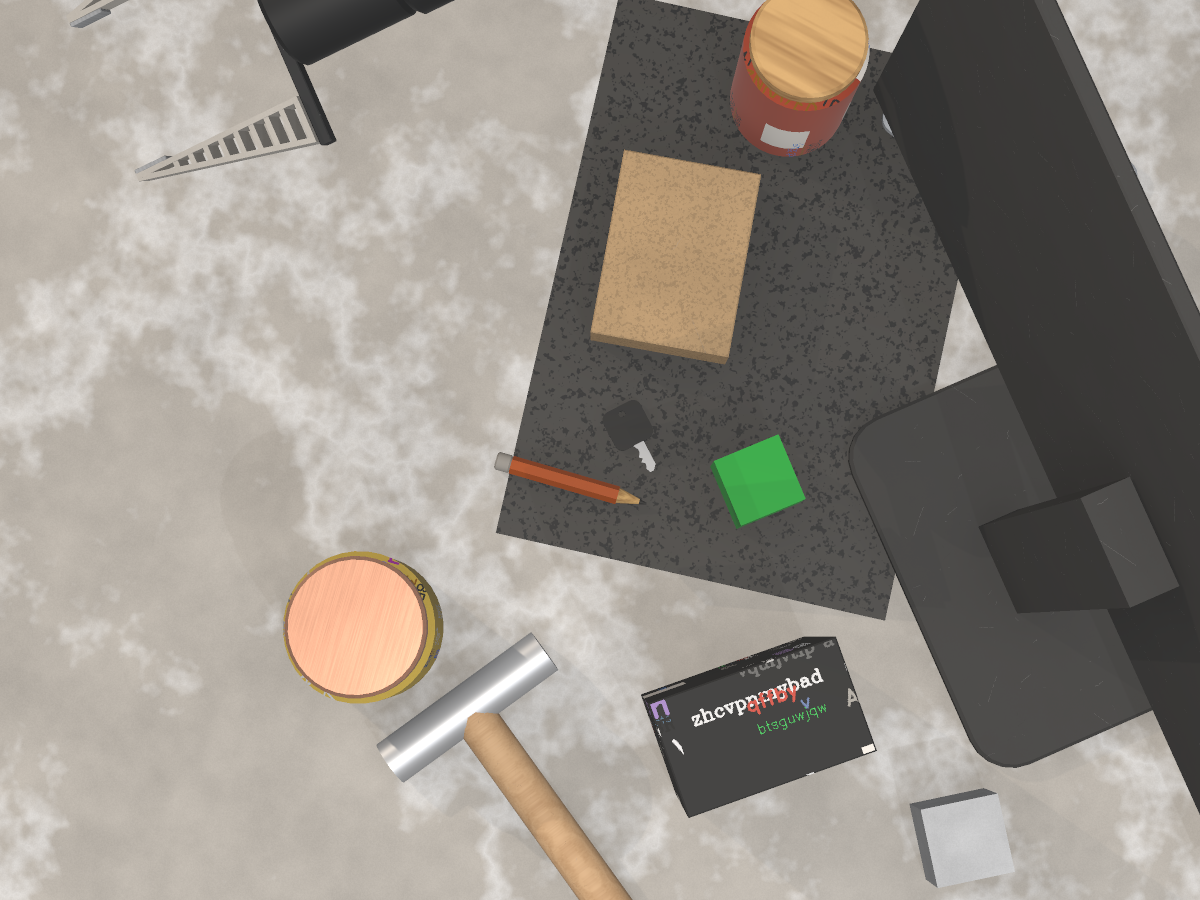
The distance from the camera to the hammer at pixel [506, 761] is 1.3m.
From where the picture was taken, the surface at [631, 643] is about 1.3m away.
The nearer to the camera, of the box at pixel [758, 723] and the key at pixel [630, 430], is the box.
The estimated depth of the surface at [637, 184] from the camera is 1.3m.
